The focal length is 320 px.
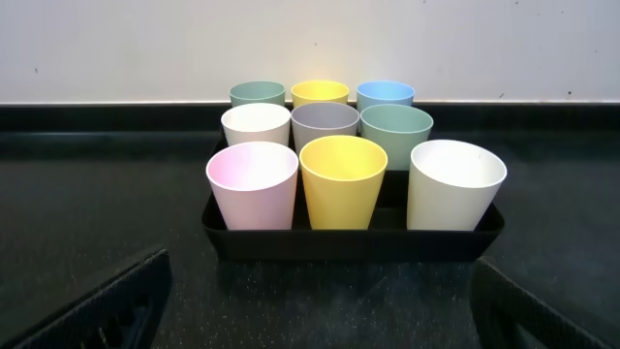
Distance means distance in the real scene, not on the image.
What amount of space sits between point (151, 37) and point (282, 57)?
0.609 ft

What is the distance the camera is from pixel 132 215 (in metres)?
0.343

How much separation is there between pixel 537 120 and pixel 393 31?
0.261 metres

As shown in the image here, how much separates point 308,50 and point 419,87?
172mm

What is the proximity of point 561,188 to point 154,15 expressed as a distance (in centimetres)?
56.2

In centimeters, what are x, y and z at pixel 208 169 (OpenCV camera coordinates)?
(-7.8, -0.5, 26.0)

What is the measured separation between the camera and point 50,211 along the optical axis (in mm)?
350

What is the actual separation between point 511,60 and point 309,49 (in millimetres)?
286

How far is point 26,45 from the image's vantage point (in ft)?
1.474

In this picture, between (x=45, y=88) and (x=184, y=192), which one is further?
(x=45, y=88)

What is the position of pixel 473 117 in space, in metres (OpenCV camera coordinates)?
(0.255, -0.086, 0.468)

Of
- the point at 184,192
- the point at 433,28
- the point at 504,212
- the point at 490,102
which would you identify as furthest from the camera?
the point at 490,102

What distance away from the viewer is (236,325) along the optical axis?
0.235 m

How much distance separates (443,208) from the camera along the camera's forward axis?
0.823 feet

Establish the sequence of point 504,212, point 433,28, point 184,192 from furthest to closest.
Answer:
1. point 433,28
2. point 184,192
3. point 504,212

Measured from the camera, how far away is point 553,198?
35.5 centimetres

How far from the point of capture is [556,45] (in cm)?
42.9

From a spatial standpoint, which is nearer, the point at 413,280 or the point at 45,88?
the point at 413,280

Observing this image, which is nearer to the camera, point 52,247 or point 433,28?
point 52,247

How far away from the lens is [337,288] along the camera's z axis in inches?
10.30

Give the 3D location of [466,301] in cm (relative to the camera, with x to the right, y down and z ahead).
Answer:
(13.1, 10.0, 24.9)

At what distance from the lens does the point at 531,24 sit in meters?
0.415

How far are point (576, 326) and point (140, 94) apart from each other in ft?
1.783
